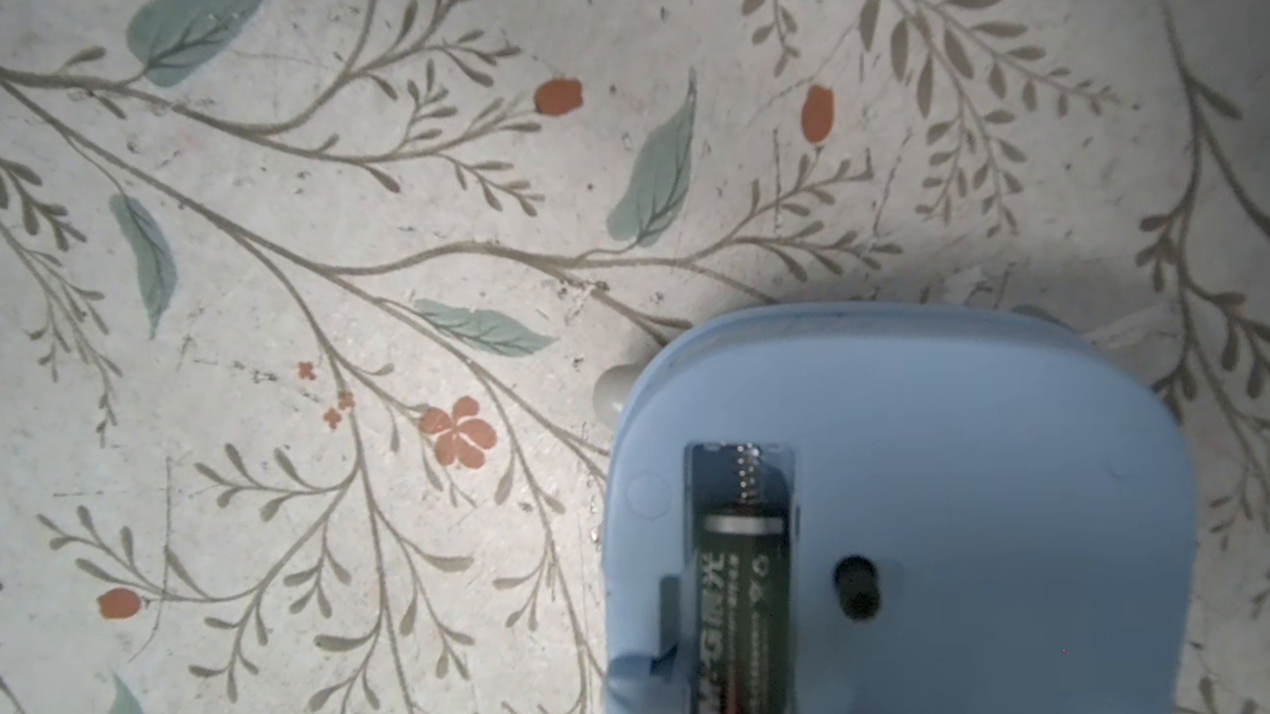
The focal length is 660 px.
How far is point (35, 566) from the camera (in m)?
0.15
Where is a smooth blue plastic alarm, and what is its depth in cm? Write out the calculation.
Location: (975, 627)
Opposite edges: (605, 585), (1186, 614)
Span in the image = sqrt((1186 - 605)**2 + (614 - 585)**2) = 582 px
True span ~ 8.8 cm
Depth = focal length * true span / span in the image = 660 * 8.8 / 582 = 10.0 cm
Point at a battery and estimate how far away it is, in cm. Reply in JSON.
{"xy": [741, 627], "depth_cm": 9.7}
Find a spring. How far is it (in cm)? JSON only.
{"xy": [748, 471], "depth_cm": 9.9}
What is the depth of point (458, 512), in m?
0.14
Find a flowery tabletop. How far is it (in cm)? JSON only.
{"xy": [316, 222], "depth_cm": 13.2}
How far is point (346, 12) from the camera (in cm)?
12.4
